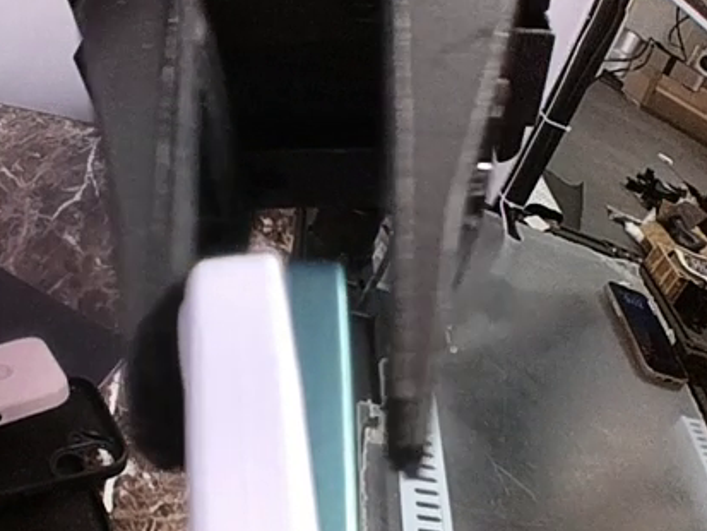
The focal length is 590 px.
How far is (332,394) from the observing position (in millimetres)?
70

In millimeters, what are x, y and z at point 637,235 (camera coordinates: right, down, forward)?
(1618, -185, 3088)

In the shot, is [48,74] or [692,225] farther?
[692,225]

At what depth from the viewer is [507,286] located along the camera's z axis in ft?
2.146

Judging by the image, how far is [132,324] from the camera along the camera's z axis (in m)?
0.075

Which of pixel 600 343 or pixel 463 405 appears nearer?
pixel 463 405

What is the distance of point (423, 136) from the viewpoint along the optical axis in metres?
0.081

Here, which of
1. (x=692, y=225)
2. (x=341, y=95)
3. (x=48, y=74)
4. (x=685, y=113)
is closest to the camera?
(x=341, y=95)

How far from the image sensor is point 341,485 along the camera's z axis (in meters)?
0.061

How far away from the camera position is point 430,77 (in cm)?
8.4

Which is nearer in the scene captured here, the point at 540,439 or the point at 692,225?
the point at 540,439

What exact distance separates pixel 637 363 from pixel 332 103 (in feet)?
2.044

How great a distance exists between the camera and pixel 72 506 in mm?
281

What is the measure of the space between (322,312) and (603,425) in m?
0.524

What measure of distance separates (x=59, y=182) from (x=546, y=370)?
51.3 cm

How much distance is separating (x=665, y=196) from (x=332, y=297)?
445.5 cm

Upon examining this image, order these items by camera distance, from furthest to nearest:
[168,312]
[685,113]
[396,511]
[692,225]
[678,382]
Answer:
[685,113] > [692,225] > [678,382] > [396,511] > [168,312]

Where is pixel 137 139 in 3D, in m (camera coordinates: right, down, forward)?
(-0.032, -0.019, 0.082)

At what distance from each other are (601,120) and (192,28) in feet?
18.499

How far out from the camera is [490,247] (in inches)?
28.02

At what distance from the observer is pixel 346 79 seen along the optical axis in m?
0.120

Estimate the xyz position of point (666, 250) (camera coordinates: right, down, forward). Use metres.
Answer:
(1.688, -0.097, 2.868)
